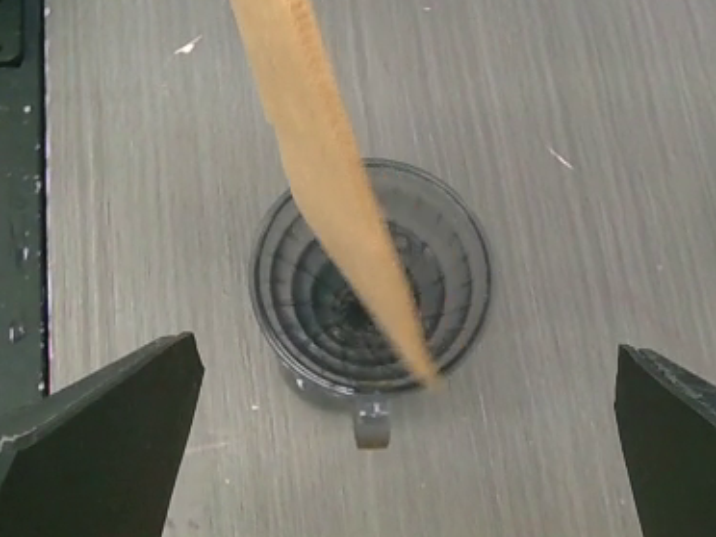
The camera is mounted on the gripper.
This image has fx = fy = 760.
Input: I want to know how far the surface at (586, 233) is from the surface at (243, 322).
Output: approx. 26.0 centimetres
Input: I want to know how far the surface at (686, 439) is from the surface at (460, 420).
Output: approx. 41.5 centimetres
Input: I want to know how far the surface at (301, 324) is from the surface at (622, 389).
Output: approx. 21.1 centimetres
Input: What's the depth of the surface at (301, 324) in this frame?
Output: approx. 33.9 centimetres
Input: Find the distance between the surface at (686, 439) and the camera.
Output: approx. 10.8 centimetres
